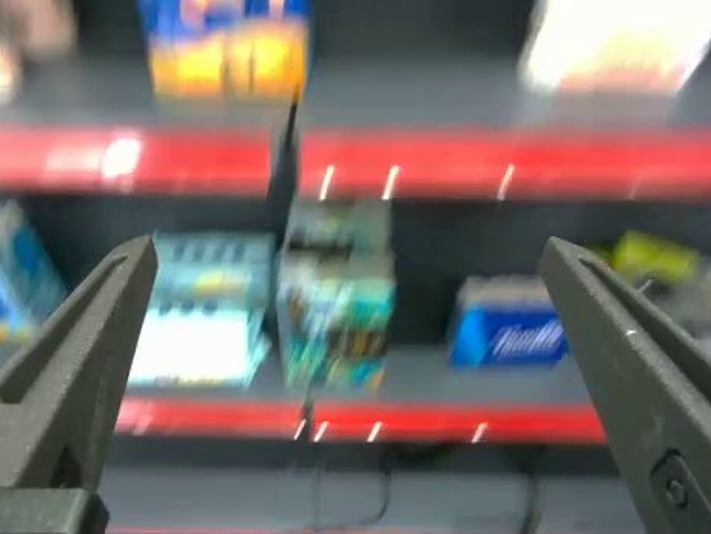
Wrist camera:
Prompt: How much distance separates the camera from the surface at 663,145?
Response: 39.3cm.

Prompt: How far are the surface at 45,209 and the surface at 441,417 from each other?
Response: 72.3cm.

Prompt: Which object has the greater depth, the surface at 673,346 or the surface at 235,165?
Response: The surface at 235,165.

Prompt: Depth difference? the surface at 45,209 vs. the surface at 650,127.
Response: 43.2cm.

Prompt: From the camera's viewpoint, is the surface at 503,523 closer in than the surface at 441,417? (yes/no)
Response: No.

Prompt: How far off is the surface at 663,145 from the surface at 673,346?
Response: 35.9cm.

